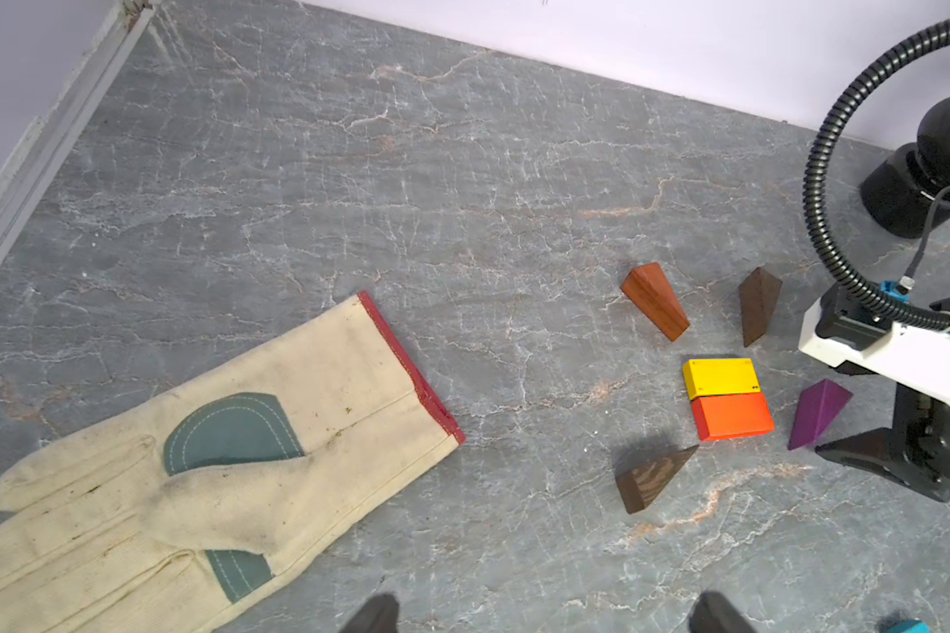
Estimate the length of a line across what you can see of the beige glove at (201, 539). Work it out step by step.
Real span ~ 13.5 cm
Edge pixels: (116, 416), (249, 608)
Apparent span = sqrt((249 - 116)**2 + (608 - 416)**2) = 234 px
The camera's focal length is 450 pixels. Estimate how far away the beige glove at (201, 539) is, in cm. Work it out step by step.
Distance from the camera = focal length * real span / apparent span = 450 * 13.5 / 234 = 26.0 cm
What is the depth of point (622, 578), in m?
0.303
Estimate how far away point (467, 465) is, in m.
0.310
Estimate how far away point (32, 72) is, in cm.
35.6
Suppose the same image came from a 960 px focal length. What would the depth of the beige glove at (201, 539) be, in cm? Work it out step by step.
Distance from the camera = focal length * real span / apparent span = 960 * 13.5 / 234 = 55.4 cm
